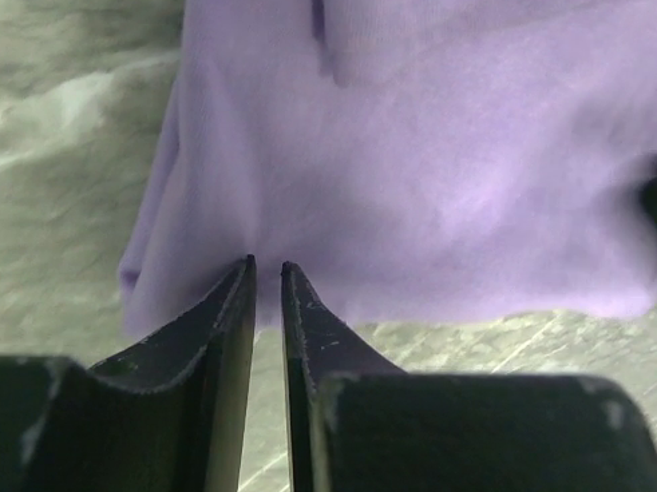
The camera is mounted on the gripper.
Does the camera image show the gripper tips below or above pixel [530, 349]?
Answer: In the camera image, the gripper tips are above pixel [530, 349].
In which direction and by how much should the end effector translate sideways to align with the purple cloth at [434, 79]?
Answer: Should be 0.046 m to the right.
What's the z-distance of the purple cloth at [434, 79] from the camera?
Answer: Looks like 0.144 m.
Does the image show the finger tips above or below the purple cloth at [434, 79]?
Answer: In the image, the finger tips are below the purple cloth at [434, 79].
